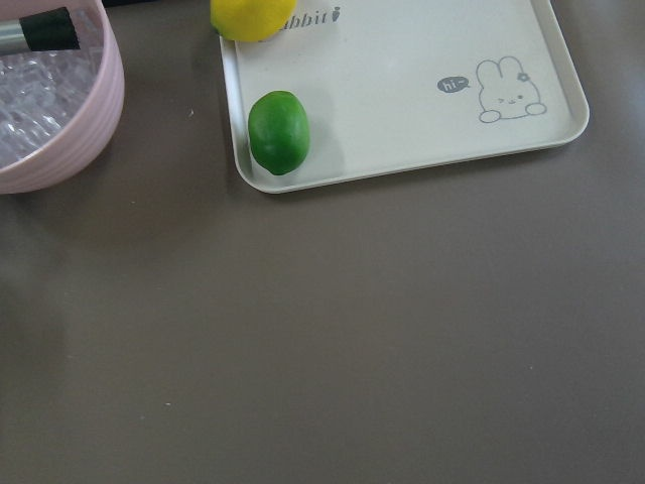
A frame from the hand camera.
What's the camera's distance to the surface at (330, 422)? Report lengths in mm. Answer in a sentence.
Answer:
Along the camera's viewing axis, the surface at (330, 422) is 357mm out.
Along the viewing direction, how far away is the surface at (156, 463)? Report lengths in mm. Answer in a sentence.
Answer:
Looking through the camera, the surface at (156, 463) is about 356mm away.
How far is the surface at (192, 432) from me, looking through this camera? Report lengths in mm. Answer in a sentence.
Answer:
Looking through the camera, the surface at (192, 432) is about 360mm away.
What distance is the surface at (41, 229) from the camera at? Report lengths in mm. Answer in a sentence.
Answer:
The surface at (41, 229) appears at a camera distance of 410mm.
